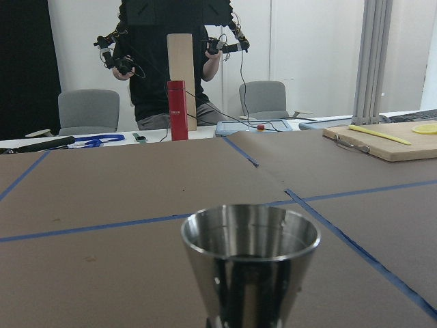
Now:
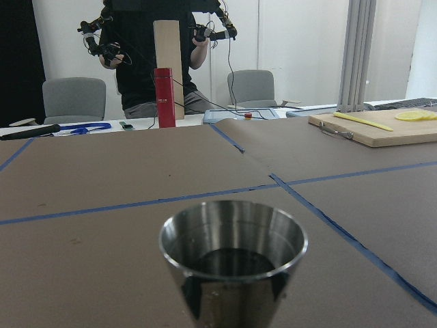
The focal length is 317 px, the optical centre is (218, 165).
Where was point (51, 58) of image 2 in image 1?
[67, 70]
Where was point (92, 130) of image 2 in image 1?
[106, 142]
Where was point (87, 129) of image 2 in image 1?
[101, 141]
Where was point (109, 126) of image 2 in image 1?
[122, 138]
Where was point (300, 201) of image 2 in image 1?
[317, 218]
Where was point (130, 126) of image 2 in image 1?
[143, 138]
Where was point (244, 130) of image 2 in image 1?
[257, 143]
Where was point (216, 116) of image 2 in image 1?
[228, 128]
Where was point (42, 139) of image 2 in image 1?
[57, 151]
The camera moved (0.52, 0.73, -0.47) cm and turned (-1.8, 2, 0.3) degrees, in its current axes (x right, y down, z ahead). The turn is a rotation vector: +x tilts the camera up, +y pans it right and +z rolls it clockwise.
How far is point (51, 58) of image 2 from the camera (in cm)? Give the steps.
Match in image 1: (67, 70)
Lens distortion: small
Without the rotation = (67, 70) rotated by (1.8, -2, -0.3) degrees = (51, 58)
Shift in x = 51 - 51 = 0 px, too small to triangulate
Depth ~ 227.1 cm
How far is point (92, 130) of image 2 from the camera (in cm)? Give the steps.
Match in image 1: (106, 142)
Lens distortion: small
Without the rotation = (106, 142) rotated by (1.8, -2, -0.3) degrees = (93, 132)
Shift in y = 132 - 130 = 2 px, too small to triangulate
Depth ~ 120.9 cm
